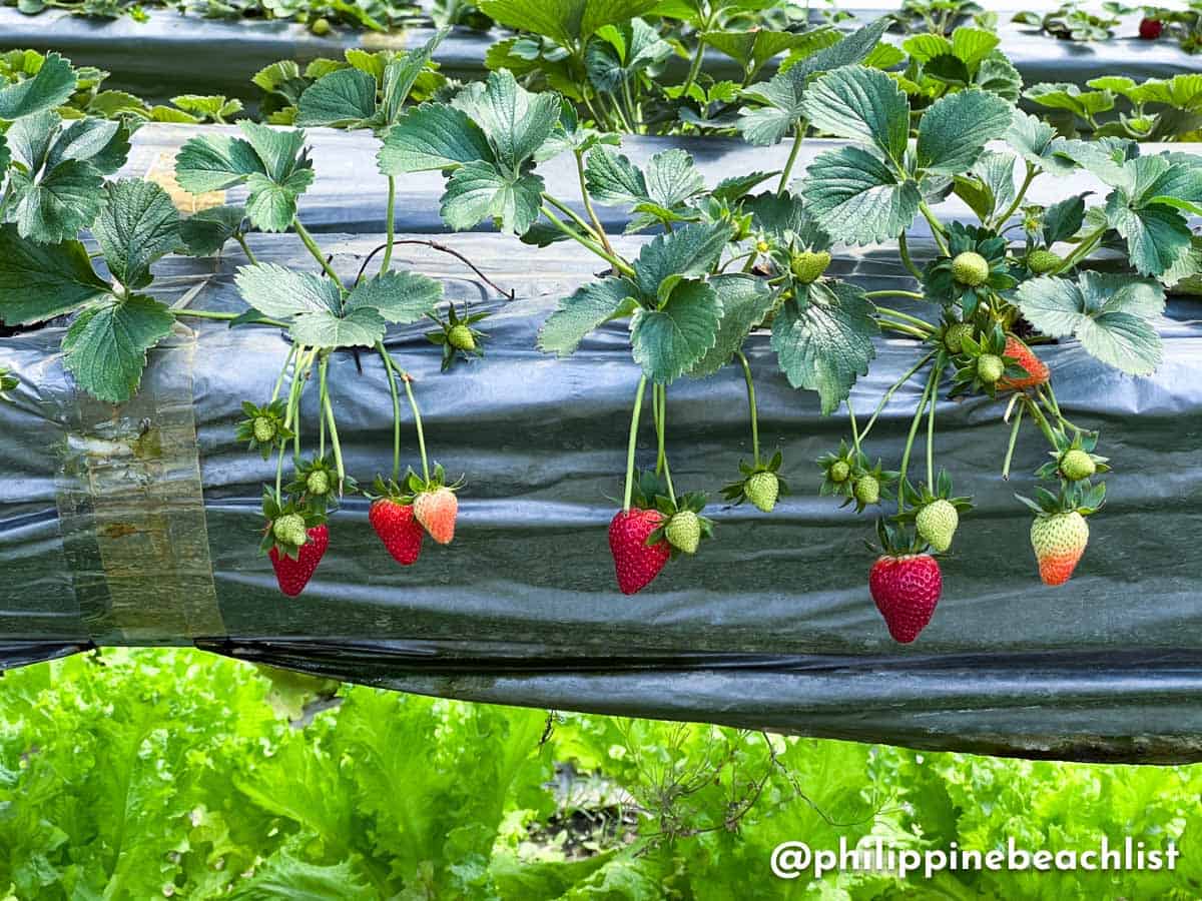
Give an estimate of the distance between the green strawberry leaf near 1099,316 and the unripe green strawberry near 1059,545. [millimetres] A rough figure will do. Leave out the unit.
Answer: 103
Depth of the thin green stem near 915,432 from the viewer in millimetres? A rough figure will do. Leave out the unit.
Answer: 895
What is the true 3D distance from the strawberry leaf near 825,340 to the thin green stem near 915,432 in millimetres? A rough figure will do. Leave out the unit.
Answer: 70
At what distance from the camera does the spot at 1160,723 appear in millimetres? A rough figure will do. Leave out the unit.
Answer: 985
Distance of the strawberry leaf near 825,340 from camera < 2000 millimetres?
Answer: Yes.
Camera distance of the spot at 933,80 in millimetres? A rough figure will do. Leave out the unit.
Answer: 1291
